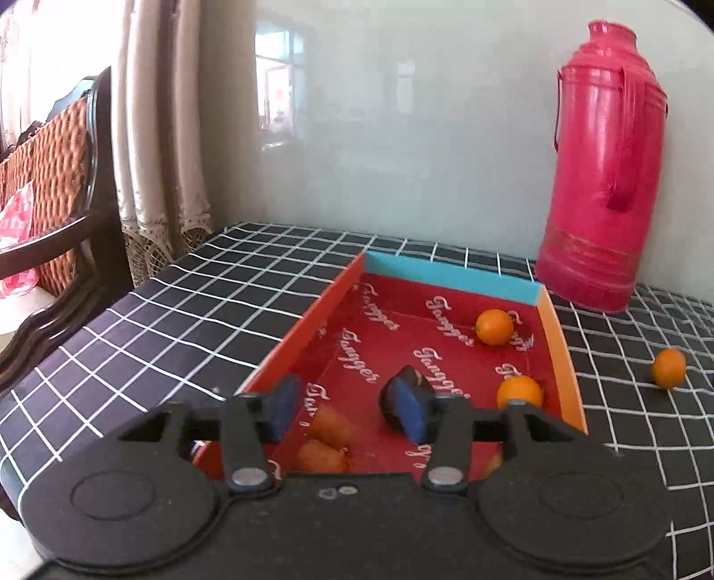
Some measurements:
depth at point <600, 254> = 11.5 inches.
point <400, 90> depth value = 16.1 inches.
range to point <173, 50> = 14.7 inches.
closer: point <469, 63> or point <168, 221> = Point <469, 63>.
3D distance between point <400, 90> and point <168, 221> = 17.2 inches.
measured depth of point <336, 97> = 17.4 inches.
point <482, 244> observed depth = 18.6 inches.
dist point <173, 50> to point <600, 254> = 27.0 inches.
